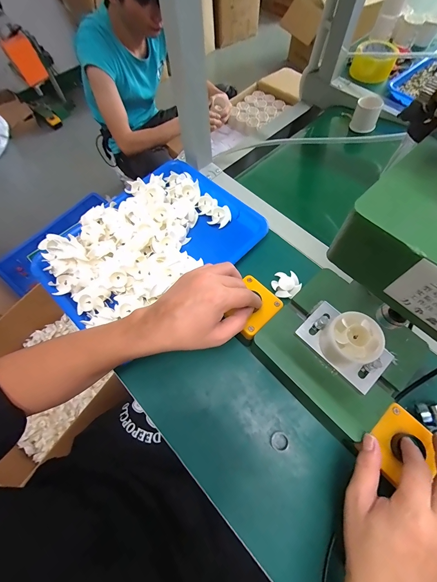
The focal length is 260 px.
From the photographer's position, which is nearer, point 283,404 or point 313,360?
point 313,360

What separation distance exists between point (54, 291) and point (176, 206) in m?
0.24

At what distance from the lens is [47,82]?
182.5cm

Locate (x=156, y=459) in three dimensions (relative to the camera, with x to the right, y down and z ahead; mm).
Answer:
(-110, 301, 463)

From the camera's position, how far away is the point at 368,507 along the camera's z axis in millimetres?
238

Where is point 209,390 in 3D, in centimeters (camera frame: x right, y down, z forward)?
(-1.3, 13.8, 35.9)

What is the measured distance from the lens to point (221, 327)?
0.951 ft

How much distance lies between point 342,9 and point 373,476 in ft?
2.87

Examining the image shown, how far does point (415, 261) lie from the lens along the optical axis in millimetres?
103

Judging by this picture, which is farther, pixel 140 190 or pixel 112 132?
pixel 112 132

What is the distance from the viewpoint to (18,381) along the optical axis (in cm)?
27.6

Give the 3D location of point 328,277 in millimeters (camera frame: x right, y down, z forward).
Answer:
(154, -19, 363)

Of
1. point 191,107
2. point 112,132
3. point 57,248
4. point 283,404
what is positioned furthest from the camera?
point 112,132

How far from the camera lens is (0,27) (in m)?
1.54

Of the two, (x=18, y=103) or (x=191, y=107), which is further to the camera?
(x=18, y=103)

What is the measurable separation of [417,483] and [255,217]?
39.1 centimetres

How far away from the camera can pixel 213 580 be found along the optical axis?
40.2 cm

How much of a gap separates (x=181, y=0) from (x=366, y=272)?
431 millimetres

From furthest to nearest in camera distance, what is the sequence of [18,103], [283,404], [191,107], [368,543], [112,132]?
[18,103] → [112,132] → [191,107] → [283,404] → [368,543]

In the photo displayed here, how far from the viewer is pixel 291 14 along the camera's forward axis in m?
1.98

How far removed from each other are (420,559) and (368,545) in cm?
3.5

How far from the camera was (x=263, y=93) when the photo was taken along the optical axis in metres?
1.20
